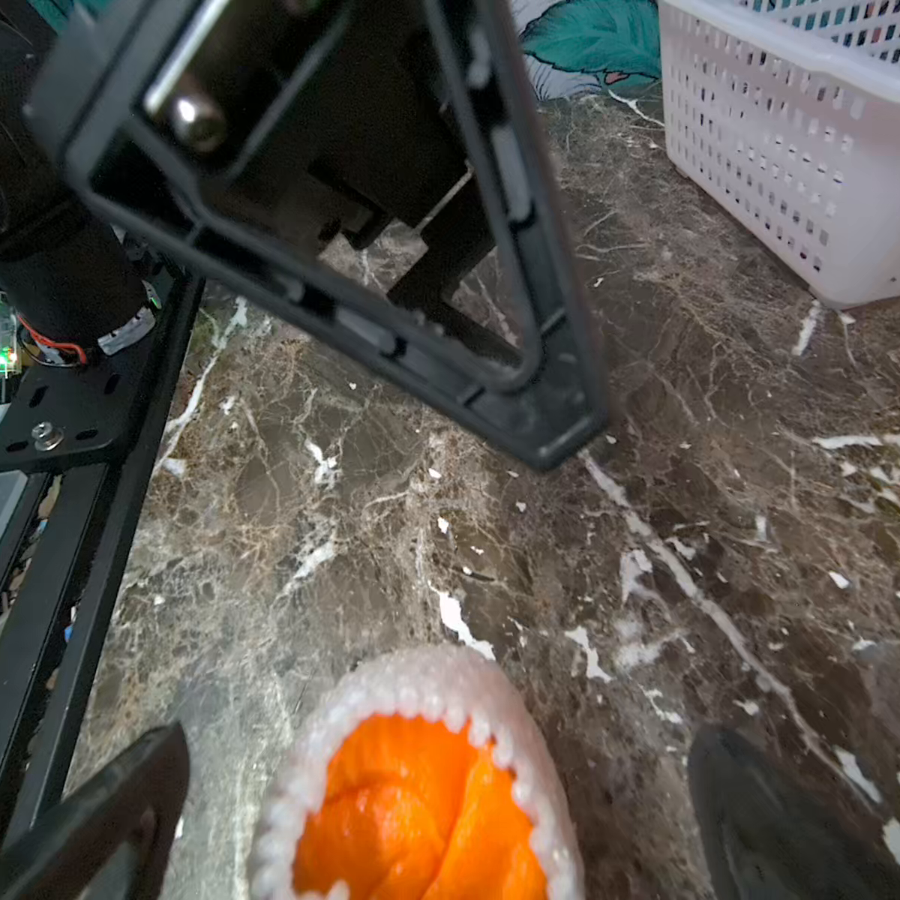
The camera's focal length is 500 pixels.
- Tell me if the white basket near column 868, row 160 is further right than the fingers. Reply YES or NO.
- YES
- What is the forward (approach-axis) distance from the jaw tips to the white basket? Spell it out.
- eighteen centimetres
